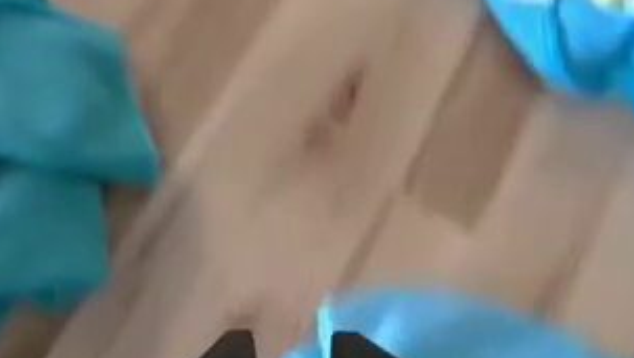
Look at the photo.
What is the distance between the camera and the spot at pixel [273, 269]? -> Looks like 289 mm.
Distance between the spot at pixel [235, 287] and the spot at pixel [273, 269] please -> I get 18 mm.
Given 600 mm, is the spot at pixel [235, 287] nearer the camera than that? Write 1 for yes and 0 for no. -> 1
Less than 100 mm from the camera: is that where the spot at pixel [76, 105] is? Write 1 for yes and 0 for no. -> 0
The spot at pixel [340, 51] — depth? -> Somewhere near 331 mm.
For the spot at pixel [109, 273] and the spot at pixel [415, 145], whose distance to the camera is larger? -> The spot at pixel [415, 145].
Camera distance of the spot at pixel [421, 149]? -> Somewhere near 322 mm.
